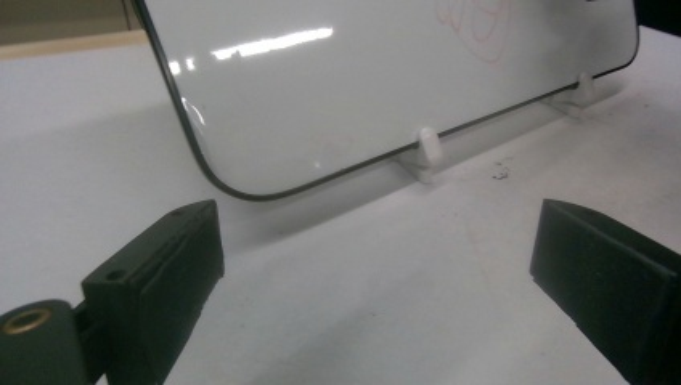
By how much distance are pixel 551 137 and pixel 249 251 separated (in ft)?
0.779

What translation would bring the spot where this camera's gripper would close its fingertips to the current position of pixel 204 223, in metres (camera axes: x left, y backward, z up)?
(0.042, 0.030, -0.001)

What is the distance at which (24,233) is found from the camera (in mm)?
176

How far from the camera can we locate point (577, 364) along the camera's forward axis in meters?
0.145

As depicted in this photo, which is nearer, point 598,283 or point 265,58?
point 598,283

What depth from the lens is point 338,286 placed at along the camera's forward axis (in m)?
0.166

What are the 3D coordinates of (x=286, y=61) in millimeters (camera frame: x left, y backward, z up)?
(25, -169, 63)

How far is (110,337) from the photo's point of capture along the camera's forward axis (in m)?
0.059

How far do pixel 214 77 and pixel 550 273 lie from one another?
0.147 m

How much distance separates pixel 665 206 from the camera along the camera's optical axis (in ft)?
0.716

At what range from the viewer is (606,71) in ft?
0.955

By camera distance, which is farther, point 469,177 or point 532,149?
point 532,149

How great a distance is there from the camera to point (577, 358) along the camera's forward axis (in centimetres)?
14.7

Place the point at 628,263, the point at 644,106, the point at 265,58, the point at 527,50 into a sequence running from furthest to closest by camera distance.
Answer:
1. the point at 644,106
2. the point at 527,50
3. the point at 265,58
4. the point at 628,263

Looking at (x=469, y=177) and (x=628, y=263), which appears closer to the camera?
(x=628, y=263)

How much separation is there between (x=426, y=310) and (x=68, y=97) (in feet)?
0.961

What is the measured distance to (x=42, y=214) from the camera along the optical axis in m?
0.185

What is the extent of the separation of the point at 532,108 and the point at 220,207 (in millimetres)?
263

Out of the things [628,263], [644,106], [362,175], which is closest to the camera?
[628,263]

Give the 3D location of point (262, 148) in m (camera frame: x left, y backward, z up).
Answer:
(0.036, -0.164, 0.020)

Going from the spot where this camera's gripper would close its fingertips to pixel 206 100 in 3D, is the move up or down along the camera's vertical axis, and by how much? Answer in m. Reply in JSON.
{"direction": "up", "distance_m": 0.047}

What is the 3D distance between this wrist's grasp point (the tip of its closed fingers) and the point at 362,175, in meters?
0.110

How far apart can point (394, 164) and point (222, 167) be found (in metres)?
0.116

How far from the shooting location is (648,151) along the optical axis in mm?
260

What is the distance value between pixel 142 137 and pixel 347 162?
14.8cm

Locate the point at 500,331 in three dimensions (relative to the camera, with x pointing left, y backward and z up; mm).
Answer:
(-72, -154, -62)

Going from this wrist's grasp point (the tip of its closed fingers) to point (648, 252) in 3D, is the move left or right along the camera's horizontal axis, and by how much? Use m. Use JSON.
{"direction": "right", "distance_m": 0.047}
